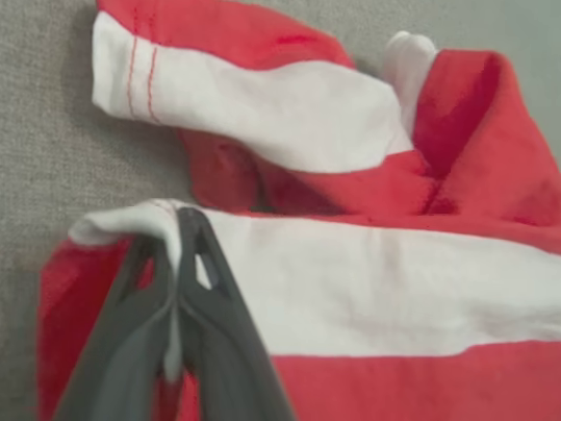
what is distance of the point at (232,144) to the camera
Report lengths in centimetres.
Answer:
13.8cm
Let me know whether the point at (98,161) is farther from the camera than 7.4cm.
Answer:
yep
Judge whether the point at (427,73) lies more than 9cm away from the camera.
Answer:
yep
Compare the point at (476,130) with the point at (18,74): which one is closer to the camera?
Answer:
the point at (18,74)
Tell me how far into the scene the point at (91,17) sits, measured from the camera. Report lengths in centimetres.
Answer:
14.4cm
